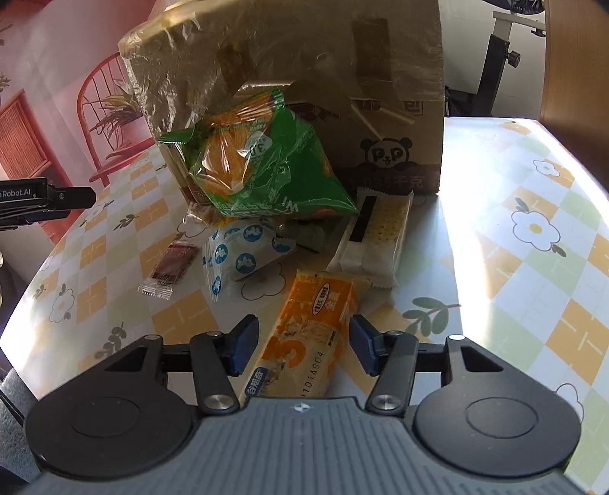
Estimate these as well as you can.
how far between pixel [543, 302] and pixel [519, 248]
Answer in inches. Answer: ~2.2 inches
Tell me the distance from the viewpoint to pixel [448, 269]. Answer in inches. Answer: ~7.8 inches
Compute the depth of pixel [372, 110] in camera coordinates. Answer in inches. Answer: ~8.2 inches
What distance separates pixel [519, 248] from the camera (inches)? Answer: ~7.5 inches
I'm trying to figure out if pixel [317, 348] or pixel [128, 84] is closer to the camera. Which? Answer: pixel [317, 348]
